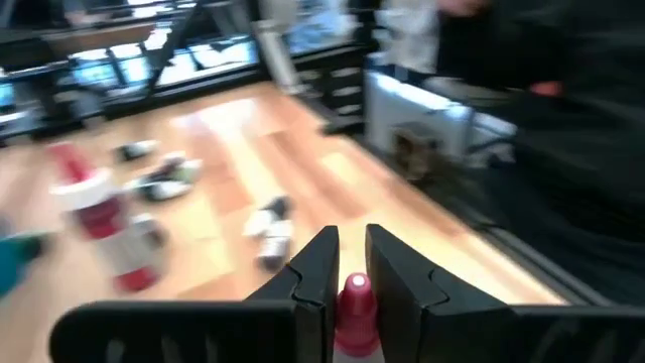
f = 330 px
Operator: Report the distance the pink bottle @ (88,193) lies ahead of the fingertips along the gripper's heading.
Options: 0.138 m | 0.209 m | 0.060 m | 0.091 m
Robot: 0.091 m
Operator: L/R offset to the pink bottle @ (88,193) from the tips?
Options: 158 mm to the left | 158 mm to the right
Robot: 158 mm to the left
